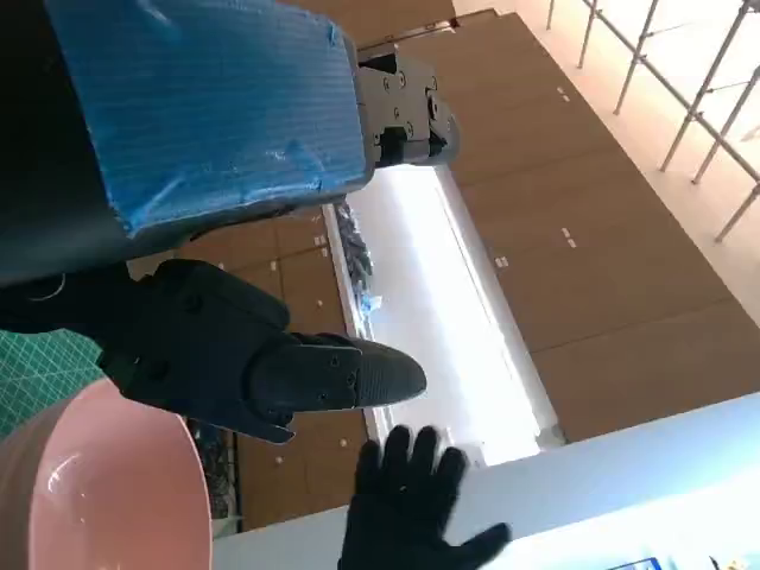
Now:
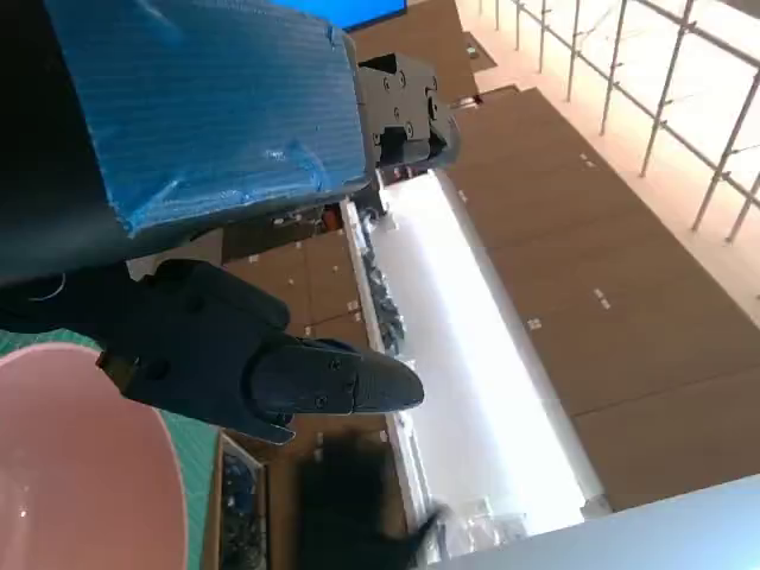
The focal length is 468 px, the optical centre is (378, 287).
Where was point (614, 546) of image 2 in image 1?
[566, 474]
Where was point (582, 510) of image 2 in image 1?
[537, 439]
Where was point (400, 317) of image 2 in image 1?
[368, 253]
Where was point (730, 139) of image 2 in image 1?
[707, 78]
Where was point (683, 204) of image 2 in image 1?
[654, 144]
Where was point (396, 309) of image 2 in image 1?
[364, 245]
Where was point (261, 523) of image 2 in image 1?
[229, 453]
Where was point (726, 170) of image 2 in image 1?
[699, 110]
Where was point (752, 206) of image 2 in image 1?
[720, 148]
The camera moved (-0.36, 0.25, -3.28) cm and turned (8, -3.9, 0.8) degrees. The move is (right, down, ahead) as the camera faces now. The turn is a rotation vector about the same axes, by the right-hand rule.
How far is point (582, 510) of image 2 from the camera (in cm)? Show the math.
Match in image 1: (537, 439)
Lens distortion: small
With the camera's turn undone = (537, 439) rotated by (-8, 3.9, -0.8) degrees = (587, 518)
Parallax in y = 518 − 510 = 8 px, too small to triangulate
Estimated depth ≈ 163.7 cm
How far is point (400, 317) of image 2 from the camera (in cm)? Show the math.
Match in image 1: (368, 253)
Lens distortion: small
With the camera's turn undone = (368, 253) rotated by (-8, 3.9, -0.8) degrees = (400, 318)
Parallax in y = 318 − 317 = 1 px, too small to triangulate
Estimated depth ≈ 233.1 cm
